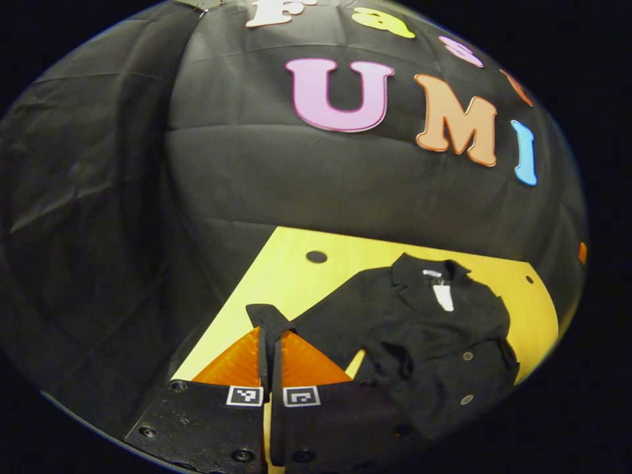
In camera coordinates, the surface at (151,158) has a depth of 44.2 cm.
From where the picture was taken, the surface at (417,345) is about 23.9 cm away.
Along the camera's viewing axis, the surface at (261,220) is 65.1 cm out.
Of the two, the surface at (115,315) and the surface at (230,192), the farther is the surface at (230,192).
Along the camera's viewing axis, the surface at (211,172) is 58.2 cm out.
Seen from the camera, the surface at (310,380) lies at a depth of 7.3 cm.
